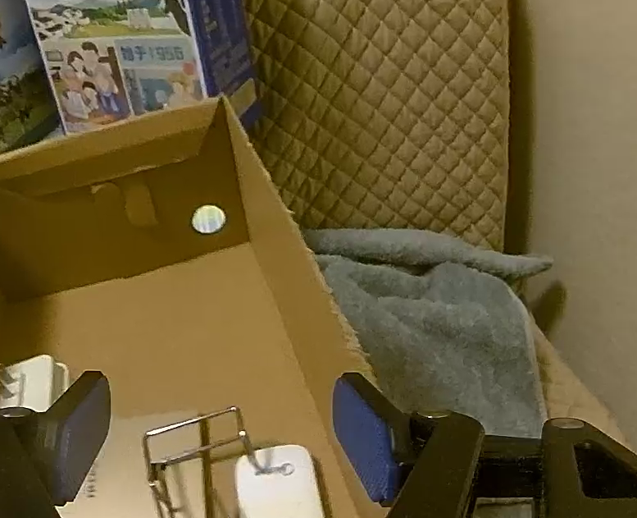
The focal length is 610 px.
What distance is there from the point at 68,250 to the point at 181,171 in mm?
105

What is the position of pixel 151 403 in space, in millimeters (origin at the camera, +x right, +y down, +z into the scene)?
(-102, 90, 364)

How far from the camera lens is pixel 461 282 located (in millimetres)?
753

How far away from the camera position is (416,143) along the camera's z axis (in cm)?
78.0

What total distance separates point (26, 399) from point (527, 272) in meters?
0.669

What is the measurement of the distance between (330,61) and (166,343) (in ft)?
1.392

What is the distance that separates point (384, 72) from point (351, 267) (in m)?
0.243

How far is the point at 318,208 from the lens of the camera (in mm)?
786

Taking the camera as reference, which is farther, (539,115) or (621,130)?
(539,115)

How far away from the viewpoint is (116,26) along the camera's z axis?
21.46 inches

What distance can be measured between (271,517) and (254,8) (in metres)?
0.538

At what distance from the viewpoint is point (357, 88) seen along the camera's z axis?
72.0cm

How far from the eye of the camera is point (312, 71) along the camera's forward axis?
2.266 feet

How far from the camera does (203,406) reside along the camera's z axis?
1.178 ft

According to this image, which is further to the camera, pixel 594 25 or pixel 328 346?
pixel 594 25

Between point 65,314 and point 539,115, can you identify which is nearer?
point 65,314

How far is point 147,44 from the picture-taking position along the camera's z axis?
0.548 metres

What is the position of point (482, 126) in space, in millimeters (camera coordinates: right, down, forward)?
(222, -174, 788)

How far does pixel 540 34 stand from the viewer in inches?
30.36

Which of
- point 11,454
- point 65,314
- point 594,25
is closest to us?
point 11,454

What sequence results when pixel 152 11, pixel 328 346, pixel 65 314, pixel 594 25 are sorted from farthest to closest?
pixel 594 25
pixel 152 11
pixel 65 314
pixel 328 346

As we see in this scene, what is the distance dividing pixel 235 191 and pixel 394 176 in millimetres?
384

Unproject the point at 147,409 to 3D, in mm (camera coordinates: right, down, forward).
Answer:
(-103, 93, 360)
